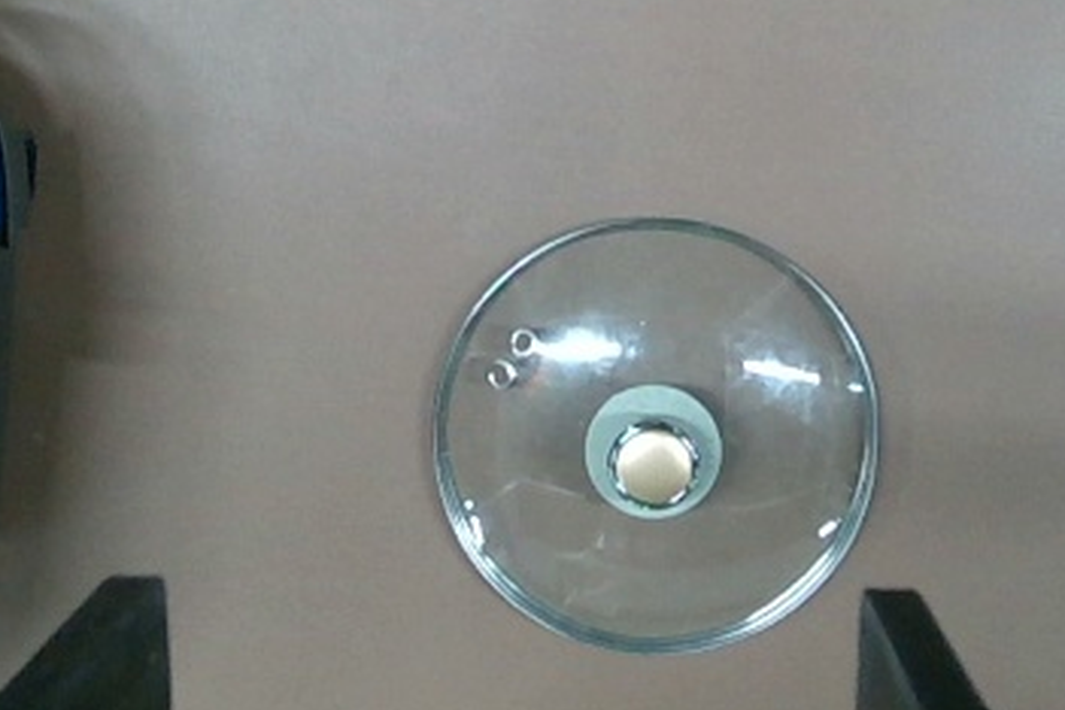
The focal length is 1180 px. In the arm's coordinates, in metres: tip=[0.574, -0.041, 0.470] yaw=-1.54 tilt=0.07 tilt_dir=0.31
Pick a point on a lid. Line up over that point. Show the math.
Lid: pixel (656, 432)
Going straight down, the gripper lands at: (590, 306)
Error right in the picture ≈ 0.032 m
Error up in the picture ≈ -0.058 m
Picture right, in the arm's axes = (cos(yaw), sin(yaw)) = (cos(-1.54), sin(-1.54)) = (0.031, -1.000)
Picture up, in the arm's axes = (-sin(yaw), cos(yaw)) = (1.000, 0.031)
Move = error right · picture right + error up · picture up = 0.032 · (0.031, -1.000) + (-0.058) · (1.000, 0.031) = (-0.057, -0.034) m
Target = tip + move = (0.574, -0.041) + (-0.057, -0.034) = (0.517, -0.075) m
Distance to move = √((-0.057)² + (-0.034)²) = 0.066 m
Already lined up (within 0.02 m)? 0.066 ≥ 0.02, so no
